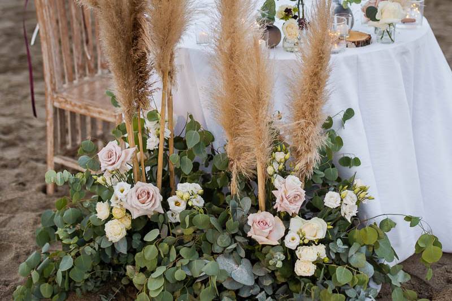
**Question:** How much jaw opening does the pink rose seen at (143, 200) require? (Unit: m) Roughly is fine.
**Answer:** Best guess: 0.1 meters.

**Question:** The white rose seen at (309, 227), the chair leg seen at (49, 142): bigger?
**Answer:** The chair leg is bigger.

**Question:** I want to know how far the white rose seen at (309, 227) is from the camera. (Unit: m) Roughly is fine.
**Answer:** The camera is 2.2 meters from the white rose seen at (309, 227).

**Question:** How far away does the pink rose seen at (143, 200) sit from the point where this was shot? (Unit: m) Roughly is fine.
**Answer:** The camera is 2.3 meters from the pink rose seen at (143, 200).

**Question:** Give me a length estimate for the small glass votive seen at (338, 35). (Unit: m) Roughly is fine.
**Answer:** I'd guess 0.1 meters.

